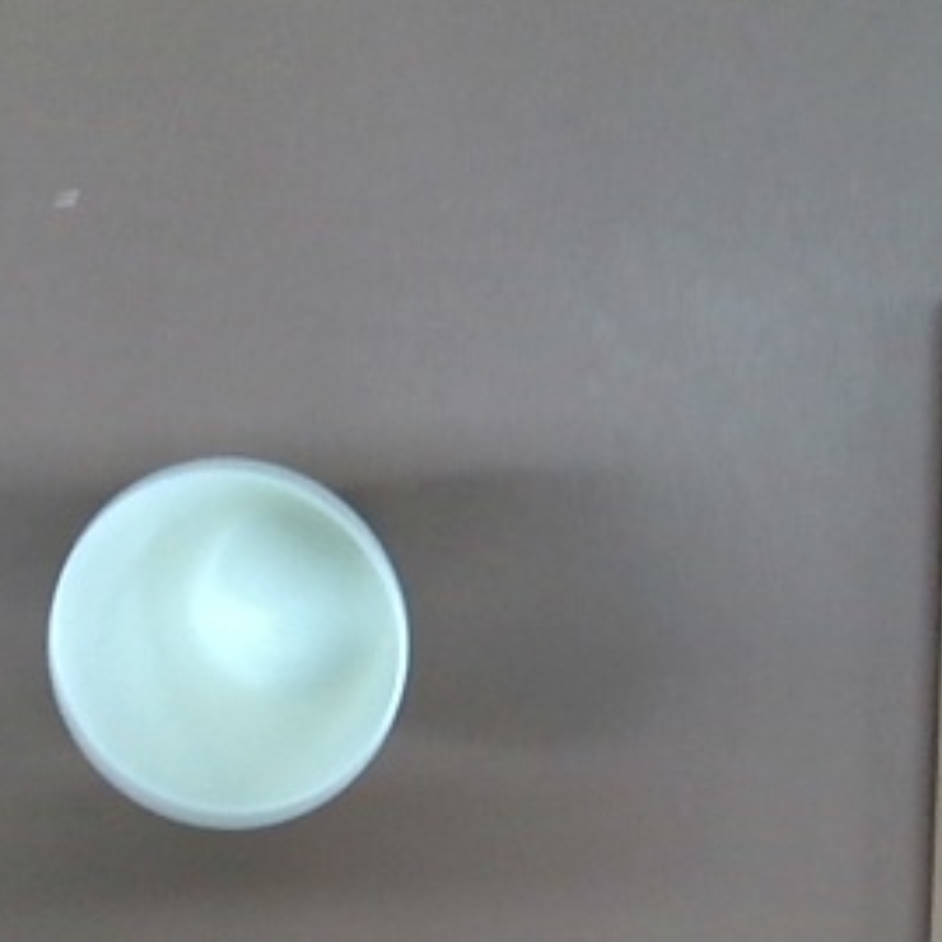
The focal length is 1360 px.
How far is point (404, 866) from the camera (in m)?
0.372
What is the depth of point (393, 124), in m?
0.344
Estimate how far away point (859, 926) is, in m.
0.367
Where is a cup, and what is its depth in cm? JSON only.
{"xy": [225, 604], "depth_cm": 35.7}
